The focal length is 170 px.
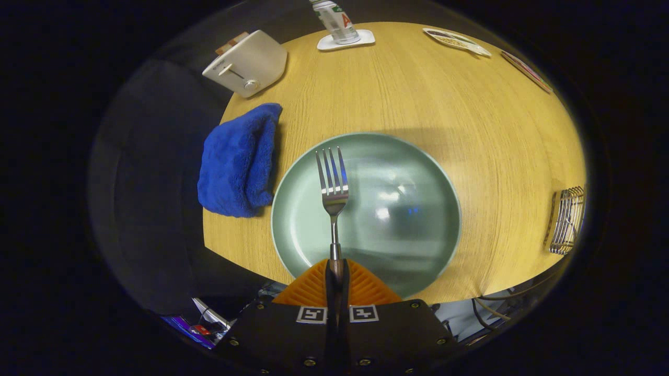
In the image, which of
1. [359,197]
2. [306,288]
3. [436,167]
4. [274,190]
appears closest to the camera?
[306,288]

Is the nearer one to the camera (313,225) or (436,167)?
(436,167)

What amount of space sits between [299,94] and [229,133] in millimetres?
147

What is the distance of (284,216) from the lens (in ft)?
0.650

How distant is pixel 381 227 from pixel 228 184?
7.77 inches

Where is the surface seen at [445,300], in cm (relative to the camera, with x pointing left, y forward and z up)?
(-12.1, 13.0, -13.9)

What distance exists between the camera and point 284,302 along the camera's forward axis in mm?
76

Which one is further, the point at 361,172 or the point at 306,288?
the point at 361,172

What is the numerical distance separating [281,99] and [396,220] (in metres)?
0.310

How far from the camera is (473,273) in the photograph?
0.421 ft

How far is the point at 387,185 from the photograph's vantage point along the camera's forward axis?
0.173 meters

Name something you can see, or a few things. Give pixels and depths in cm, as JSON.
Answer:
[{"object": "wooden table", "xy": [418, 89], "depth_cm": 18.1}, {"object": "blue towel", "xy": [238, 162], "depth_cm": 18.9}, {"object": "pale green plate", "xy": [418, 172], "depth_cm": 15.7}]

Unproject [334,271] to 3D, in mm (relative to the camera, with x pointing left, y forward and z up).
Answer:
(3, 119, -66)

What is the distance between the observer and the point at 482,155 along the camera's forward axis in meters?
0.145

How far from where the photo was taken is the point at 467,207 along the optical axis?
14.7 cm

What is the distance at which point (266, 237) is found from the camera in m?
0.228

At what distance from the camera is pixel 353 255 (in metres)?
0.175

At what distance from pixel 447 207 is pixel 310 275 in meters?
0.136
